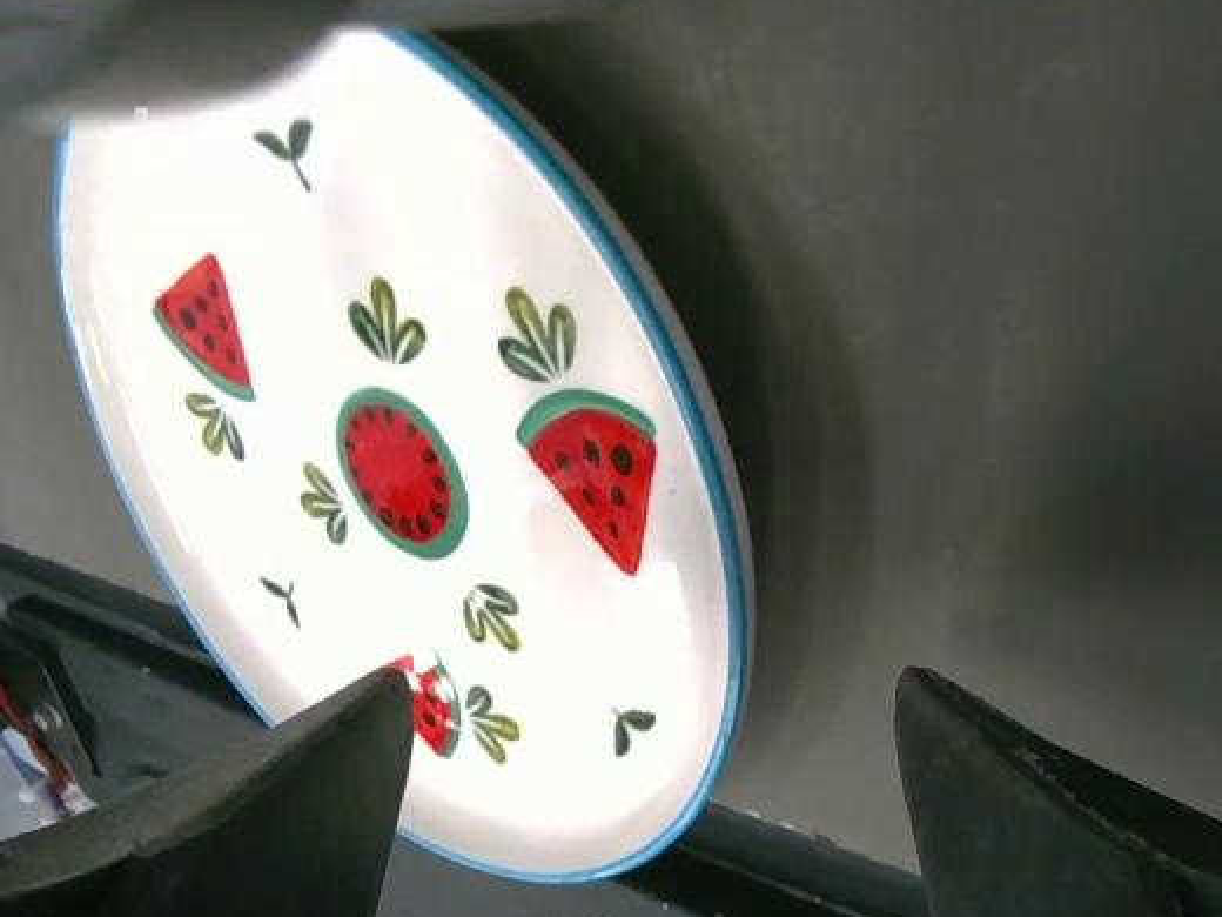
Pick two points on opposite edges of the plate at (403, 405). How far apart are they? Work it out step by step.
True span: about 18.2 cm
Edges: (268, 85), (592, 877)
Span in the image = sqrt((592 - 268)^2 + (877 - 85)^2) = 856 px
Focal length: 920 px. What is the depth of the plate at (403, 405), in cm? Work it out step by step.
Distance from the camera = focal length * true span / span in the image = 920 * 18.2 / 856 = 19.6 cm
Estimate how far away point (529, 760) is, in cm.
22.8
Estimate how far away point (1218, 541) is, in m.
0.128
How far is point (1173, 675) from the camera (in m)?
0.140
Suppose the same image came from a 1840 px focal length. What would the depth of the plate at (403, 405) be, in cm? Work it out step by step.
Distance from the camera = focal length * true span / span in the image = 1840 * 18.2 / 856 = 39.1 cm
